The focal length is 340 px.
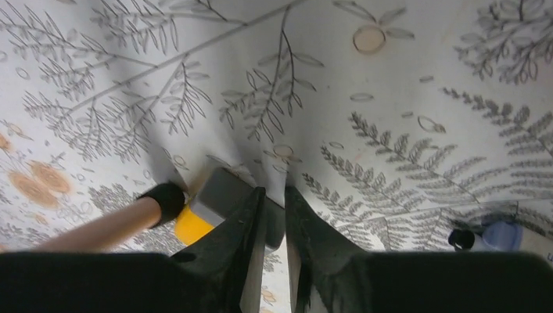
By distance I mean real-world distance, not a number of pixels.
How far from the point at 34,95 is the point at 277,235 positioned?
0.137 metres

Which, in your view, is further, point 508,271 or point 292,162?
point 292,162

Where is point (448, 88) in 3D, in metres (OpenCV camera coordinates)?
(0.049, -0.019, 0.095)

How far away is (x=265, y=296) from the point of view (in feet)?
0.791

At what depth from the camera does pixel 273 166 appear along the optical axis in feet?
0.467

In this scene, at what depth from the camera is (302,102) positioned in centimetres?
11.5

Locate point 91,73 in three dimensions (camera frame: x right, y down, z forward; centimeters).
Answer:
(-7.8, -3.5, 14.0)

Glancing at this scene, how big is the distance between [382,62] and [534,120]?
0.045 m

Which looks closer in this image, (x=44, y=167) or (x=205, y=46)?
(x=205, y=46)

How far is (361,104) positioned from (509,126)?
42 mm

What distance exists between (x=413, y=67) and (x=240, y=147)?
0.074 m

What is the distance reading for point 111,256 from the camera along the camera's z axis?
3.4cm

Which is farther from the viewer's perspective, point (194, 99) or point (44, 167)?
point (44, 167)

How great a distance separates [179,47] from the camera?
116 millimetres

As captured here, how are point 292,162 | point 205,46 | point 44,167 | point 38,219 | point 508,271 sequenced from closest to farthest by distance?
point 508,271 < point 205,46 < point 292,162 < point 44,167 < point 38,219

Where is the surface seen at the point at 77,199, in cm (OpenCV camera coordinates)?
(-13.8, 2.9, 23.3)

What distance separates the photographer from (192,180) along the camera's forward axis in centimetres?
16.9

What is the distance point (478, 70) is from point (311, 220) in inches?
2.42

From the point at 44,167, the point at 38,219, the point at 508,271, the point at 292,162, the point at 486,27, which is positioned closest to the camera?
the point at 508,271

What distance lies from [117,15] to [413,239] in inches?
5.71

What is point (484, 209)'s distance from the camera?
0.121m

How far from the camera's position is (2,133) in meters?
0.203

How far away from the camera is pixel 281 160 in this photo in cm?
13.8
